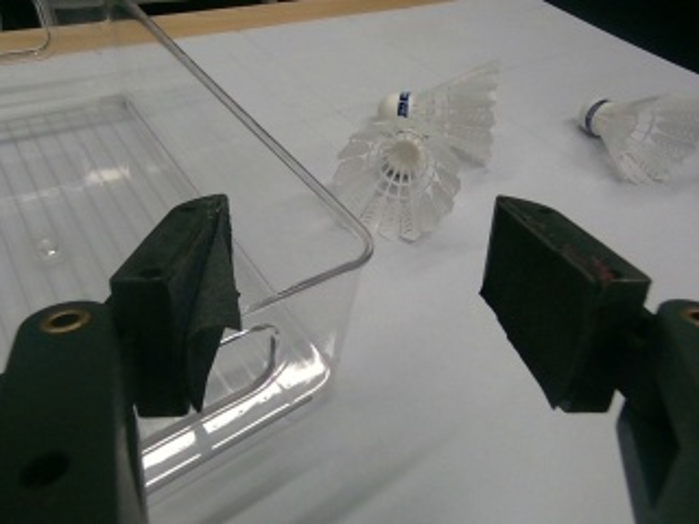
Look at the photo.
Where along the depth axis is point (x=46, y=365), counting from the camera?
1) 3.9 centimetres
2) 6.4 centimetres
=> 2
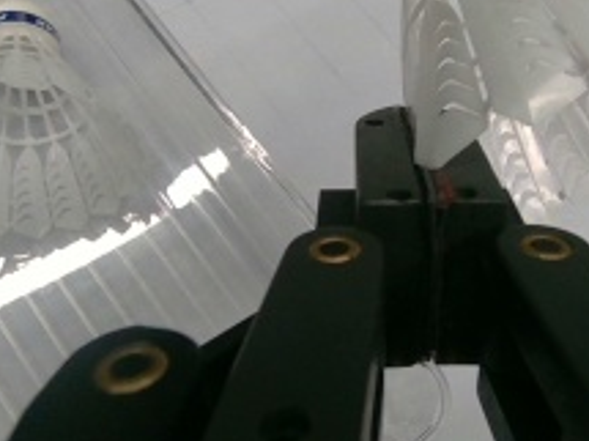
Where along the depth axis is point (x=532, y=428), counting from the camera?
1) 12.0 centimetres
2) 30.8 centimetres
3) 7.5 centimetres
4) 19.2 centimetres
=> 3
